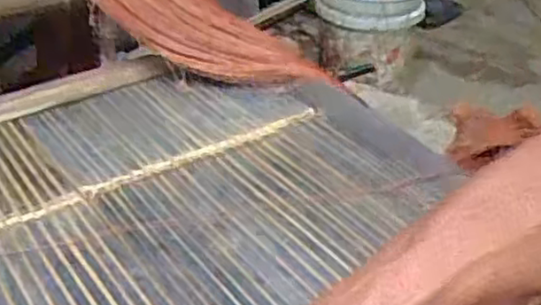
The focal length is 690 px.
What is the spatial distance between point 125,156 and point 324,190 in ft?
0.718

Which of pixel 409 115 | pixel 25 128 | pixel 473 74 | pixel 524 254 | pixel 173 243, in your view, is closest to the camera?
pixel 524 254

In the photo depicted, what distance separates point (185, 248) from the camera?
0.619m

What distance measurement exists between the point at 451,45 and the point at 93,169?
2047 millimetres

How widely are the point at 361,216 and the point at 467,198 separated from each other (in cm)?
31.8

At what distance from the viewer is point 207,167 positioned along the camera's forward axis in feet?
2.385

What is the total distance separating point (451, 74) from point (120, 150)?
158.9cm

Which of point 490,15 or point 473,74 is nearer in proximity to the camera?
point 473,74

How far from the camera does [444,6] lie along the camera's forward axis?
259.1 cm

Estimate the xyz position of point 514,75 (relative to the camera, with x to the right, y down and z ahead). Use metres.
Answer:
(0.822, -0.257, 2.238)

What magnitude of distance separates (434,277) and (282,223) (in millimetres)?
330

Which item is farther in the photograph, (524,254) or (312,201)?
(312,201)

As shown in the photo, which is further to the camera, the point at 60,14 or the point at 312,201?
the point at 60,14

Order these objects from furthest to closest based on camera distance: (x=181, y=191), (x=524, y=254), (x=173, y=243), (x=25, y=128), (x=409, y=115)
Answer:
(x=409, y=115)
(x=25, y=128)
(x=181, y=191)
(x=173, y=243)
(x=524, y=254)

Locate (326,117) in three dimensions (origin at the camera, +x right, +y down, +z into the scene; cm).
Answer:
(6.6, -4.1, 80.1)

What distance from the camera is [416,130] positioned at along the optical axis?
1323 millimetres

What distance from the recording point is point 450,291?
32.2 centimetres

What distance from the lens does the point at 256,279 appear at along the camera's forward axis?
585 mm

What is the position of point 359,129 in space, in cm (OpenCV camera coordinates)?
(10.1, -2.7, 77.8)

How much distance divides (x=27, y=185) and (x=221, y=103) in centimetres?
24.2

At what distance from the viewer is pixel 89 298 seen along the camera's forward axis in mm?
571

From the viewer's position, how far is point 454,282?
0.322m

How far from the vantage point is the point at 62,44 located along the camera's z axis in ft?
2.808
